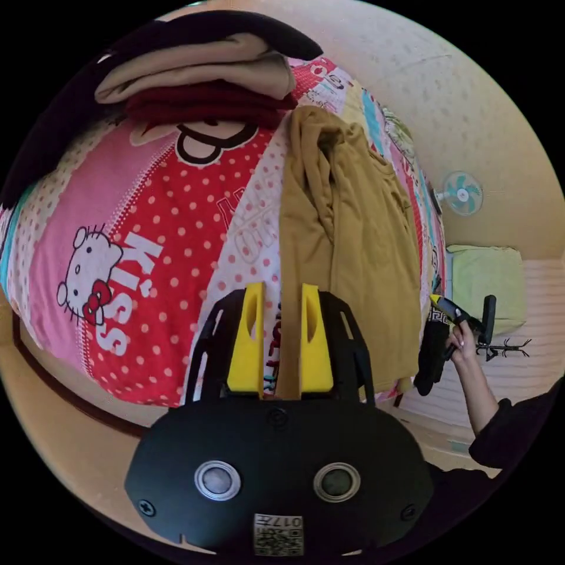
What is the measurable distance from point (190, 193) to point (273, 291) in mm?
140

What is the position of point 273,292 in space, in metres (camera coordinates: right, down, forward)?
(-0.014, 0.005, 0.189)

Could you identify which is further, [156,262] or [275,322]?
[275,322]

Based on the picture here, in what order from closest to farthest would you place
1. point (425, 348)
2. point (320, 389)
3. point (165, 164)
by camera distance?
point (320, 389) → point (165, 164) → point (425, 348)

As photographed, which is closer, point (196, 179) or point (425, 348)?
point (196, 179)

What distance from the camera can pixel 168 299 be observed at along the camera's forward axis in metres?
0.132

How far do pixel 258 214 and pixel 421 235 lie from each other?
762mm

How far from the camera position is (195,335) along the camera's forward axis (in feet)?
0.466

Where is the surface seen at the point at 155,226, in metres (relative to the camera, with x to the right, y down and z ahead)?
(-0.124, -0.059, 0.121)

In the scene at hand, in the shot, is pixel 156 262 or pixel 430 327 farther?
pixel 430 327

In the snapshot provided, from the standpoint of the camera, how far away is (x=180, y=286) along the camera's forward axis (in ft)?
0.453

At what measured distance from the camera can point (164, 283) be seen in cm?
13.0

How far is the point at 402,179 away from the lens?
53.4cm

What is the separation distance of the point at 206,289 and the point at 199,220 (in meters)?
0.071

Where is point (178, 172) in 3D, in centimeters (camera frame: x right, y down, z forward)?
(-11.5, -12.4, 12.8)

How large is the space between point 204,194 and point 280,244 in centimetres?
10.3

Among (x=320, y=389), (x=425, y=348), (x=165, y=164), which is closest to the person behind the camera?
(x=320, y=389)

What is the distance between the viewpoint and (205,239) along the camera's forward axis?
150 mm

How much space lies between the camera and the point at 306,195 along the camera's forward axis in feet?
0.682

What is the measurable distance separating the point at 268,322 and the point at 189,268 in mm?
102

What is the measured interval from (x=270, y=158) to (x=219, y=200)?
0.342 feet

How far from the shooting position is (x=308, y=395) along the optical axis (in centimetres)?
6.0

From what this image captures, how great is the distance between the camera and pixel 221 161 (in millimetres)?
153
